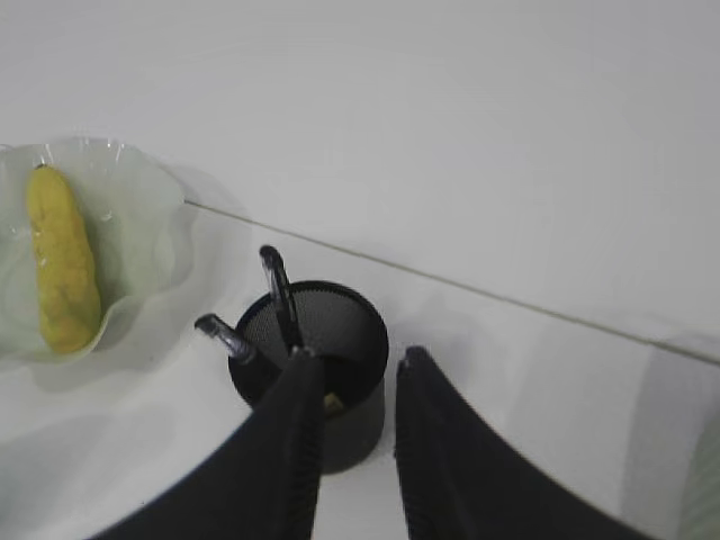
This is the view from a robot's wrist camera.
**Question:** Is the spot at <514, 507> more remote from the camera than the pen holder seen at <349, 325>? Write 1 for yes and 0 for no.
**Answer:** 0

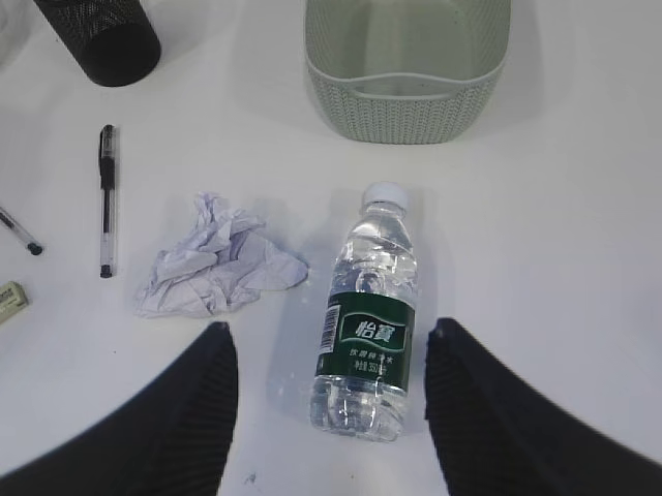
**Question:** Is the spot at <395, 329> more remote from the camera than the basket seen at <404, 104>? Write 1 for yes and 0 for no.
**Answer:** 0

